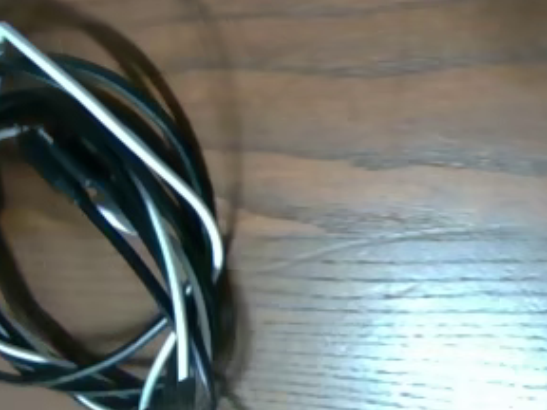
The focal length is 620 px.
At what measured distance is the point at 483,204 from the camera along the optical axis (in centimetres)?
16.3

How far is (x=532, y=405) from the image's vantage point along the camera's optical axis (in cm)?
17.0

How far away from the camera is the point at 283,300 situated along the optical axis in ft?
0.668

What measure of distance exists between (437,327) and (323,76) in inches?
3.19

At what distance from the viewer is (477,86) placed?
6.15 inches

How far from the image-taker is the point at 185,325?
21.0 centimetres

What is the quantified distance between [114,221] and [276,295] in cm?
6.2

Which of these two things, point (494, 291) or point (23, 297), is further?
point (23, 297)

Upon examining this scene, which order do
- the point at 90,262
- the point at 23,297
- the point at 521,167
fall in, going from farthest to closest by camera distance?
the point at 23,297, the point at 90,262, the point at 521,167

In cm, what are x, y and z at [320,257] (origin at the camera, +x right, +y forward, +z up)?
(1.5, 19.3, -1.6)

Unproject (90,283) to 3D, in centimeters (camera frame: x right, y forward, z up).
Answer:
(-6.7, 24.5, -3.0)

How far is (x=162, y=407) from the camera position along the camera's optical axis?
8.6cm

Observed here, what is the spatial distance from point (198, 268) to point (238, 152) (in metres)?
0.041

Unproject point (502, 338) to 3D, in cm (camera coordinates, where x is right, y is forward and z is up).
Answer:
(6.6, 17.0, -3.9)

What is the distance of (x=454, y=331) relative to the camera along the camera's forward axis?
17.7 cm

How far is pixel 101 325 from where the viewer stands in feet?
0.814

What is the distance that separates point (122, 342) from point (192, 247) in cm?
6.1

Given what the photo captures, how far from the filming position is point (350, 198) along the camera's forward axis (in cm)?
18.2

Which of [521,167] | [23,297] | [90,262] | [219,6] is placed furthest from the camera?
[23,297]

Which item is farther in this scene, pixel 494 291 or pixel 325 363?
pixel 325 363

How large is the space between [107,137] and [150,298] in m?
0.061

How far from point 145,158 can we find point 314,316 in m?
0.073

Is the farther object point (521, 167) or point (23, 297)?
point (23, 297)
